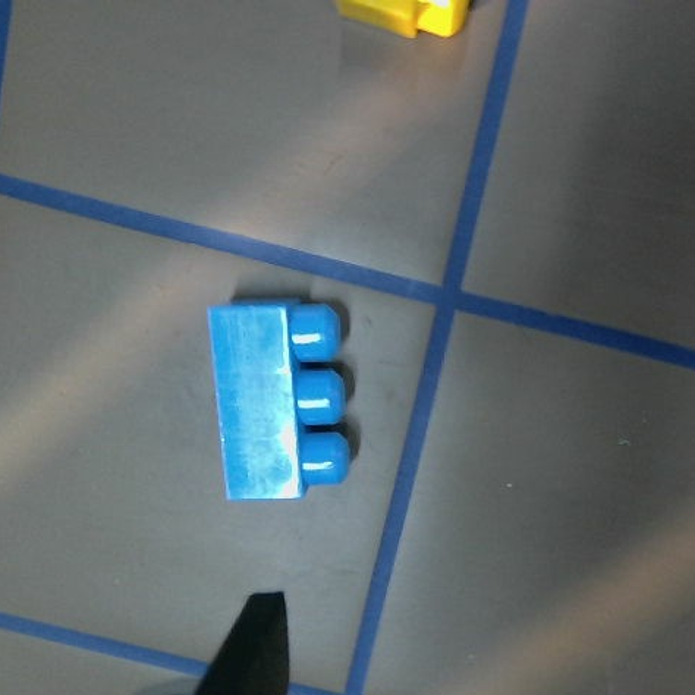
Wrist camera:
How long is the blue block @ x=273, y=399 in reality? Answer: 9.4 cm.
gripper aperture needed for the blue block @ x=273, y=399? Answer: 5.9 cm.
